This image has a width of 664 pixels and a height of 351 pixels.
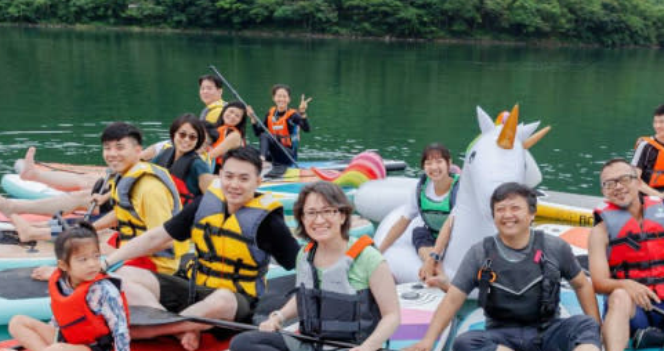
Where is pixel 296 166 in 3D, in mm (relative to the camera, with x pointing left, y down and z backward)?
(572, -139, -11554)

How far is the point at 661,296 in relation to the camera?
4739mm

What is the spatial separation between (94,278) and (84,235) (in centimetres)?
29

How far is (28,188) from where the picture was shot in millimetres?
10364

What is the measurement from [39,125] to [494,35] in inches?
1837

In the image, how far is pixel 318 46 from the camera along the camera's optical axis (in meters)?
44.9

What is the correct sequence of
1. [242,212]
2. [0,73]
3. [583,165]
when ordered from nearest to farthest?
1. [242,212]
2. [583,165]
3. [0,73]

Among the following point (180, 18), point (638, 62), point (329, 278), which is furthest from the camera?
point (180, 18)

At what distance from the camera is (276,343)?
165 inches

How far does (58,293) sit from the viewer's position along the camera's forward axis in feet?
14.7

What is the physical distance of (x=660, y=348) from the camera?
474 centimetres

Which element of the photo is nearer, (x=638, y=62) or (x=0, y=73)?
(x=0, y=73)

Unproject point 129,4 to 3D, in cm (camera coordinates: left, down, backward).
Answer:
(1457, -1233, -5334)

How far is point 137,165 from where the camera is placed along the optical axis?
226 inches

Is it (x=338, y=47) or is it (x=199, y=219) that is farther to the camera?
(x=338, y=47)

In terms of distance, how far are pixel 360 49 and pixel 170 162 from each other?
38.1 metres

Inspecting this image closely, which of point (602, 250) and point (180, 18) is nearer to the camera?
point (602, 250)

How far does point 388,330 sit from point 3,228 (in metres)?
5.50

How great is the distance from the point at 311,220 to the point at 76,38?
42410 millimetres

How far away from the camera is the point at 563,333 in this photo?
13.6ft

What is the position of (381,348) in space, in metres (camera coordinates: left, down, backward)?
(-0.31, 1.07, -4.15)

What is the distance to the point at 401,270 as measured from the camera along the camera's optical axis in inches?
262

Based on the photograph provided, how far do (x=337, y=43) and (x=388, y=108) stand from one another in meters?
27.6
